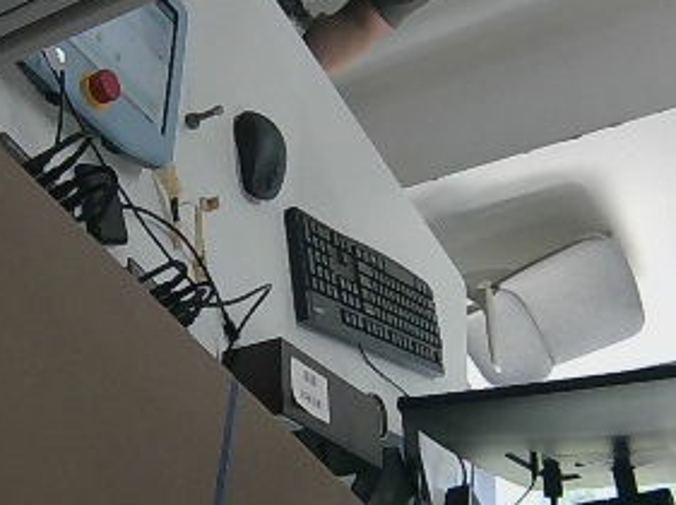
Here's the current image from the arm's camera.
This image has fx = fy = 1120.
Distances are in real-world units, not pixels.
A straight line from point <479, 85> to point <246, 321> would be 158 cm long.
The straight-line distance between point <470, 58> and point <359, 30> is 74 cm.
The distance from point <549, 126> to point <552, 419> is 141 cm.
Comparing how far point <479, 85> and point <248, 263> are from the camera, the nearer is point <248, 263>.
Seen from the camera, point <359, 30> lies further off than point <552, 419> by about 82 cm.
